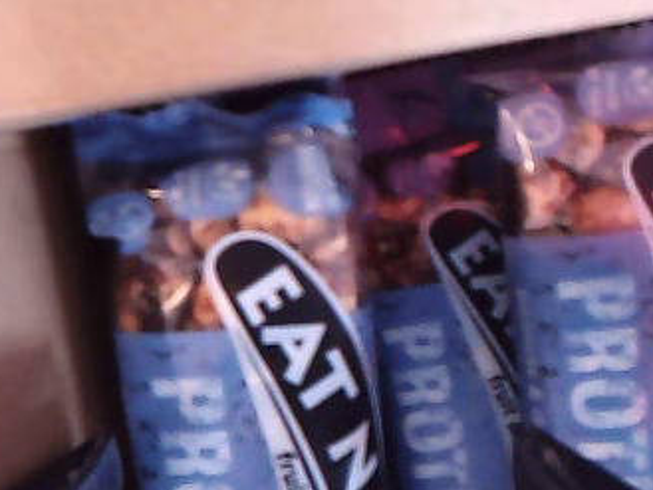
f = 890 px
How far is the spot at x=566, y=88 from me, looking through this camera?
13.8 centimeters
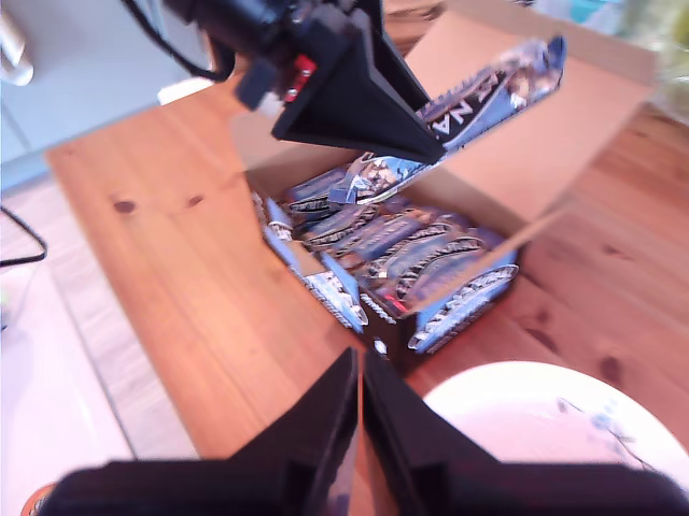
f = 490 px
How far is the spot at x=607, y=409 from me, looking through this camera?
34.5 centimeters
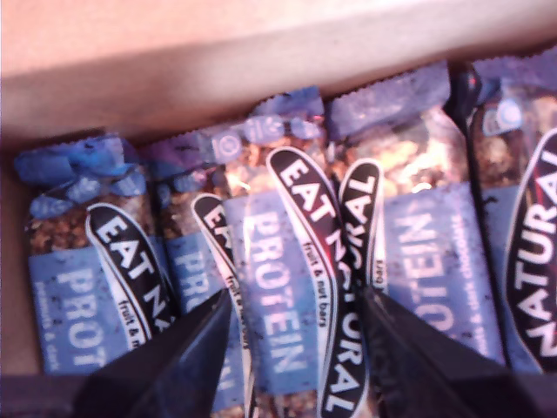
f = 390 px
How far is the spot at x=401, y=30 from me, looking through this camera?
9.5 centimeters
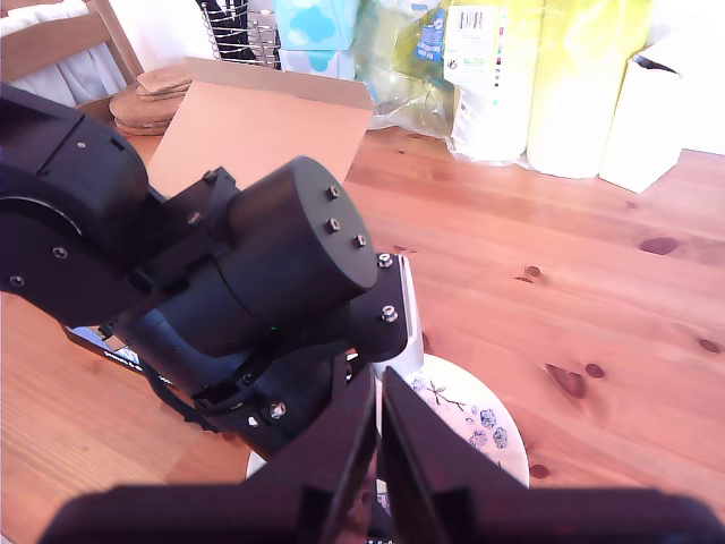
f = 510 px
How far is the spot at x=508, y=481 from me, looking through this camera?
8.0 centimeters
